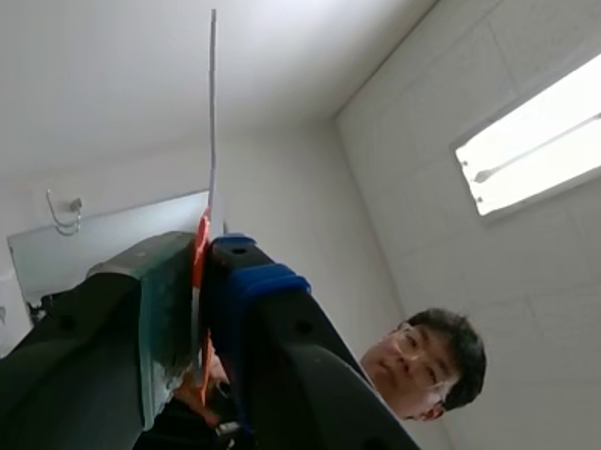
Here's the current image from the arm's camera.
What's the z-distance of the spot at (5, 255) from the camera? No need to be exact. Around 2.4 meters.
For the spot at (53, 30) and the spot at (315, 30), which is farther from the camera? The spot at (315, 30).
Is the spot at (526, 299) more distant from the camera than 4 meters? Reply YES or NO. NO.
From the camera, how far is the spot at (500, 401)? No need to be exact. Around 2.4 meters.
